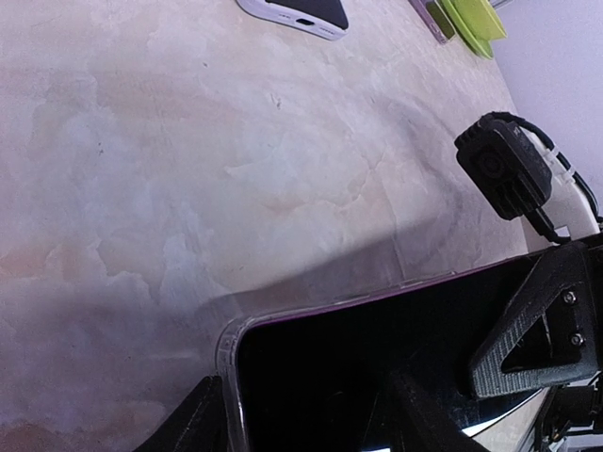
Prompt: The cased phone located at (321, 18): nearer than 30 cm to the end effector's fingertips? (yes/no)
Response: yes

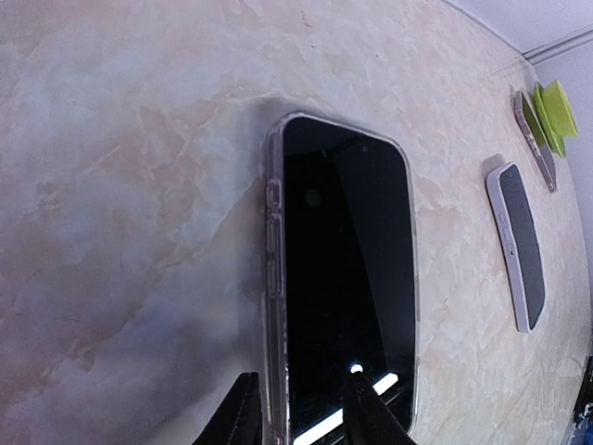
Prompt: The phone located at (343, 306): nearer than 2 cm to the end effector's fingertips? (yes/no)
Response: no

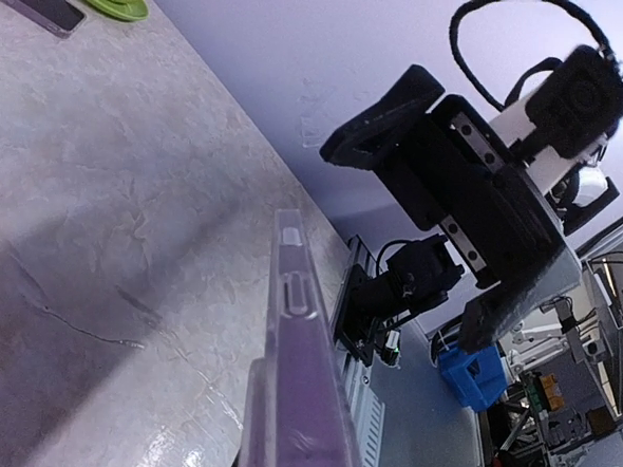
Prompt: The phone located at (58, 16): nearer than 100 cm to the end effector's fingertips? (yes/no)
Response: yes

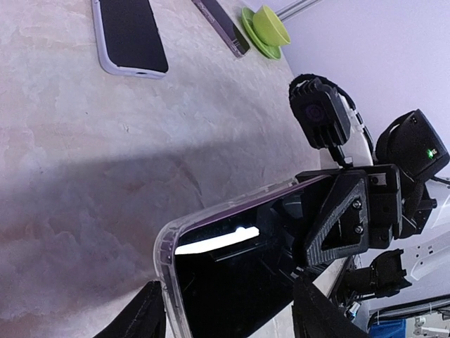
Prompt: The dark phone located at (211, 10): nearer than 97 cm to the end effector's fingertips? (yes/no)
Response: yes

